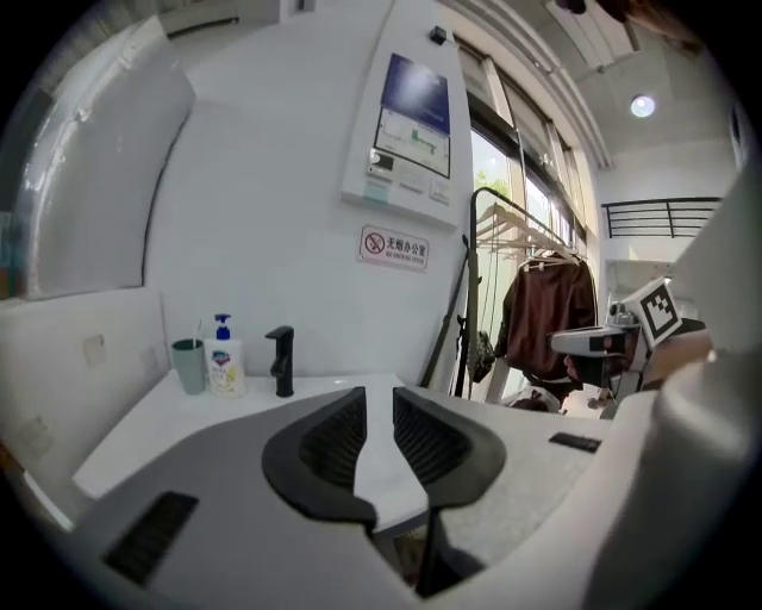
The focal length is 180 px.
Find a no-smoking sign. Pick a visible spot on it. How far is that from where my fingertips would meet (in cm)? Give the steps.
Where the fingertips would meet: at (391, 383), depth: about 11.0 cm
No-smoking sign: at (393, 247), depth: about 57.9 cm
Forward = object depth - fingertip depth = 57.9 - 11.0 = 46.9 cm
Right of the fingertips: about 4.0 cm
Down from the fingertips: about -23.2 cm
Distance = sqrt(forward^2 + right^2 + down^2) = sqrt(46.9^2 + 4.0^2 + (-23.2)^2) = 52.5 cm
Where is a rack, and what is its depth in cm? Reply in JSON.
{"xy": [473, 256], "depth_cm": 59.0}
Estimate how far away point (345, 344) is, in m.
0.552
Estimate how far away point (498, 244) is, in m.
0.740
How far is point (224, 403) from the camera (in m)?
0.310
